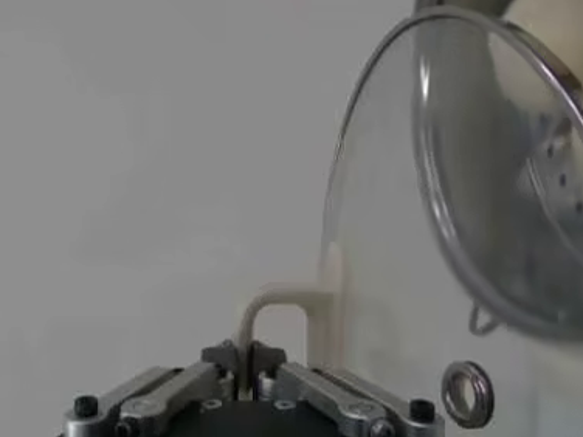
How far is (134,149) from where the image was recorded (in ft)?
1.64

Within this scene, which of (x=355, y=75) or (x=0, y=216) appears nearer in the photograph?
(x=0, y=216)

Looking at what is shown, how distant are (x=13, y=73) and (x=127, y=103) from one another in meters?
0.12

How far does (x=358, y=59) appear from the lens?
0.54 metres

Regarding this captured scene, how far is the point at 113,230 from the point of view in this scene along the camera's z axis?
0.49 meters

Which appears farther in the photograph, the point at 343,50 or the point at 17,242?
the point at 343,50

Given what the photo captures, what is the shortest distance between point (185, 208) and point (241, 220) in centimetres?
5.8

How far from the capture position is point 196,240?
509 millimetres

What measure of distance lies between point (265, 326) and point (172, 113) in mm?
235

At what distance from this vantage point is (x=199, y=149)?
509 mm

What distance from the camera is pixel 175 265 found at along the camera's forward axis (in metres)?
0.51

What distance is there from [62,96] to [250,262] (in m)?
0.25

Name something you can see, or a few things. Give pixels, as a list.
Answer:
- lid (442,256)

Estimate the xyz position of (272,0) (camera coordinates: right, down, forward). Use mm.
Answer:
(-22, -220, 524)

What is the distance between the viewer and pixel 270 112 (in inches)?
20.59

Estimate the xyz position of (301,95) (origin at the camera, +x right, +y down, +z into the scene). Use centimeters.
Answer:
(0.8, -12.5, 52.9)

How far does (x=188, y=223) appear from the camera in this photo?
50.7cm
